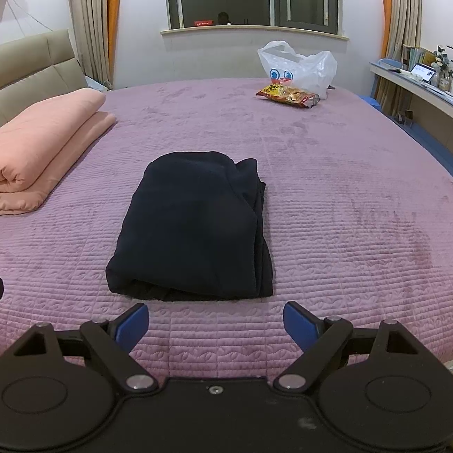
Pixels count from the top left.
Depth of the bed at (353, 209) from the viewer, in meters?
0.501

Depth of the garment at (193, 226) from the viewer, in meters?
0.387

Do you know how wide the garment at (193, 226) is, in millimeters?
238

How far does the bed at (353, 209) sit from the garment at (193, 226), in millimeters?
352

